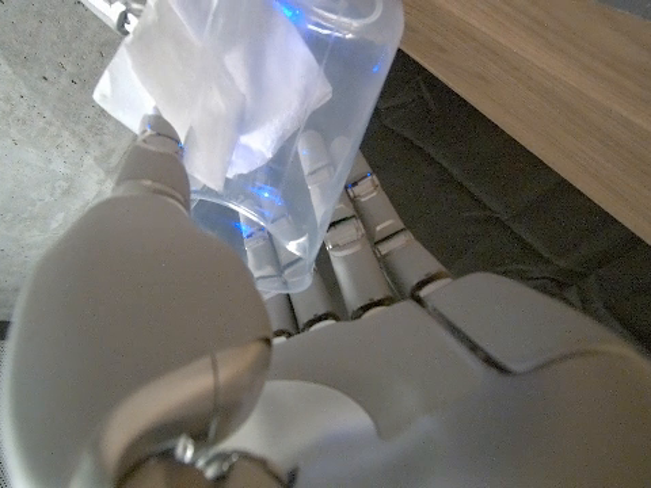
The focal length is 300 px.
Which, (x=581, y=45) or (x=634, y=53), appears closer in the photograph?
(x=634, y=53)

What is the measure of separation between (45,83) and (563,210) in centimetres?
102.0

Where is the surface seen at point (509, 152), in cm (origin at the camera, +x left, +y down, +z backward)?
(-26.0, -12.1, -49.3)

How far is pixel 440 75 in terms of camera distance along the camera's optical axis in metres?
0.546

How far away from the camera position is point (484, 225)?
0.482 metres

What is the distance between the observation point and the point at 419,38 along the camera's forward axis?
0.509m

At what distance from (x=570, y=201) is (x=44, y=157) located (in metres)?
1.121

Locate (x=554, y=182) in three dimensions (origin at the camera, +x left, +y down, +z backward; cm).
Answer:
(-29.3, -7.4, -45.5)

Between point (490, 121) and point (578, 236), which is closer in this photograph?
point (578, 236)

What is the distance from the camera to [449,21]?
1.322 feet

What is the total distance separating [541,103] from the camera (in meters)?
0.369

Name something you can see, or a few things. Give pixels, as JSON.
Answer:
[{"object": "cup", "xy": [316, 82]}]

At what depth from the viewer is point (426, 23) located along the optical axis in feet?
1.497

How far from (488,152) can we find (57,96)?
3.051ft

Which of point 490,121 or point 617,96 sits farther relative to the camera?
point 490,121

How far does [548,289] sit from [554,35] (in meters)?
0.266

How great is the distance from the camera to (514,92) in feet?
1.315

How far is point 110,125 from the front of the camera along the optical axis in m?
0.759
